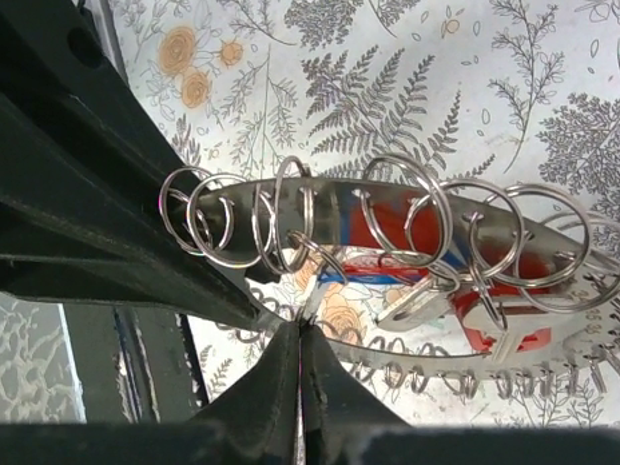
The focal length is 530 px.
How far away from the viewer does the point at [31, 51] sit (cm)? 11.3 cm
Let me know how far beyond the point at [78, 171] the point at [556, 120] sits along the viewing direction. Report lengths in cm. 15.5 cm
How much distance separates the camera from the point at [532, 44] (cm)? 28.4 cm
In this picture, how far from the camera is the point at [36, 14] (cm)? 11.3 cm
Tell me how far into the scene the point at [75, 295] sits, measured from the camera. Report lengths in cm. 15.5 cm
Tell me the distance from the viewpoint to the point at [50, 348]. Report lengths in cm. 44.7 cm
